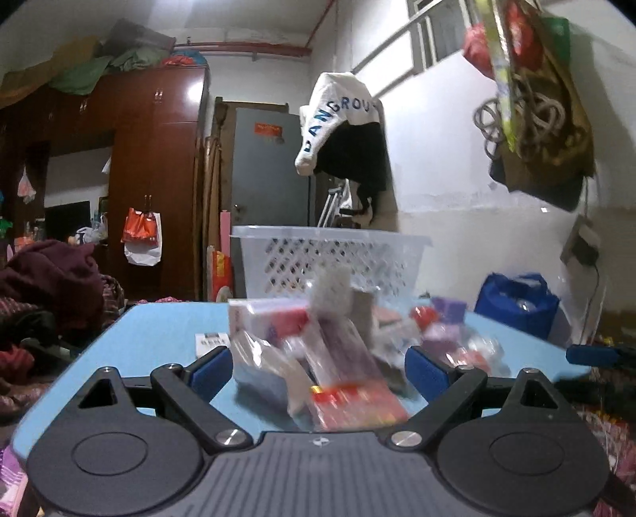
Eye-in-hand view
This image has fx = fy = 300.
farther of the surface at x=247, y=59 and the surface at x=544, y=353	surface at x=247, y=59
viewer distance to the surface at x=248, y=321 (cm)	27
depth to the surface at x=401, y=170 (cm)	133
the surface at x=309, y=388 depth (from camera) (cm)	19
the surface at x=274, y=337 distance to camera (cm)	26
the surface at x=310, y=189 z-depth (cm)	284
